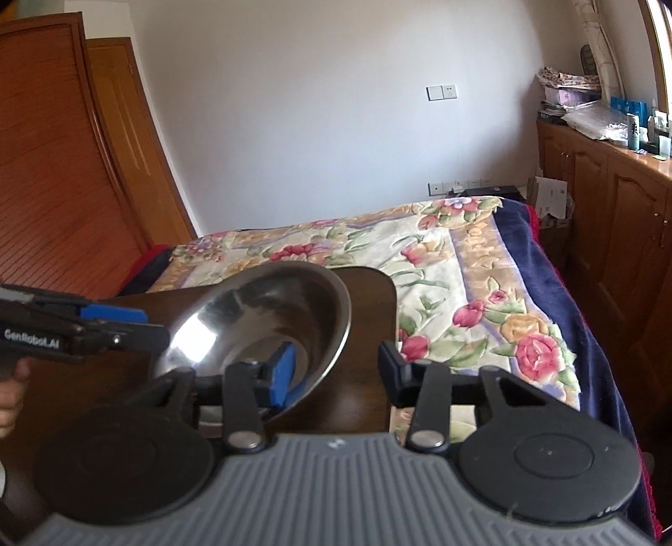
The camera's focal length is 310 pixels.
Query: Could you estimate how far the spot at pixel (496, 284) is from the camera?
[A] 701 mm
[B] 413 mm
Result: A
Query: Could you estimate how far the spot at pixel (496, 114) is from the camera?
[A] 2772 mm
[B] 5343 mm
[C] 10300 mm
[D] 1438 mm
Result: D
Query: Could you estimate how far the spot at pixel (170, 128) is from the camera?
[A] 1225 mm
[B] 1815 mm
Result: B
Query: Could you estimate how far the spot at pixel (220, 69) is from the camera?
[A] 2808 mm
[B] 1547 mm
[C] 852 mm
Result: B
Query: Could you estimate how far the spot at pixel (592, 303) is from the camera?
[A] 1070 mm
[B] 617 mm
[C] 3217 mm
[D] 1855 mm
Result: A
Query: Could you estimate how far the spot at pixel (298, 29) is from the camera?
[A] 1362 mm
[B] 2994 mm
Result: A
